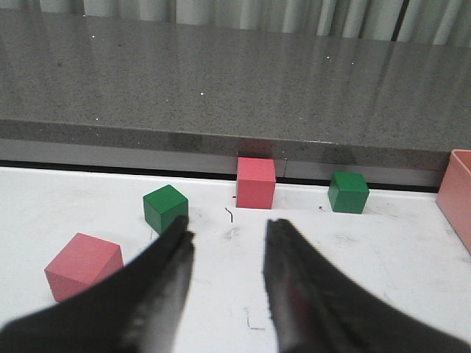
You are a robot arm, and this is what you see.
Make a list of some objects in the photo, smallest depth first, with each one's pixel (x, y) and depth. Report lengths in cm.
red block: [86, 260], 41.6 cm
green block: [161, 207], 51.1 cm
red block: [256, 178], 56.2 cm
green block: [348, 193], 57.6 cm

